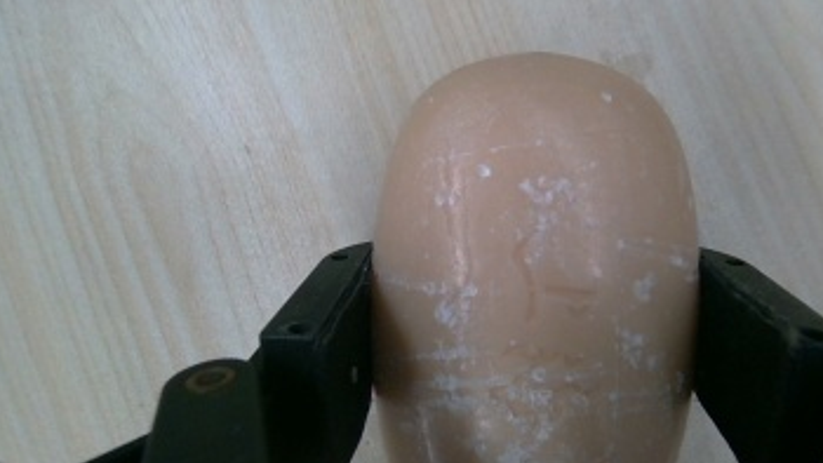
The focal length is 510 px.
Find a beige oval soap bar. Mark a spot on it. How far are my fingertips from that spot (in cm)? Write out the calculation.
Where the fingertips would meet: pixel (519, 269), depth ≈ 11.2 cm
Beige oval soap bar: pixel (537, 255), depth ≈ 7.3 cm
Forward = object depth − fingertip depth = 7.3 − 11.2 = -3.9 cm
Right of the fingertips ≈ 0.0 cm
Down from the fingertips ≈ -0.4 cm
Straight-line distance = √(forward² + right² + down²) = √((-3.9)² + 0.0² + (-0.4)²) = 3.9 cm
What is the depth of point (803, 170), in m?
0.125
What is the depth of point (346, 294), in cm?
7.8
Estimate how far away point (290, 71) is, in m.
0.120
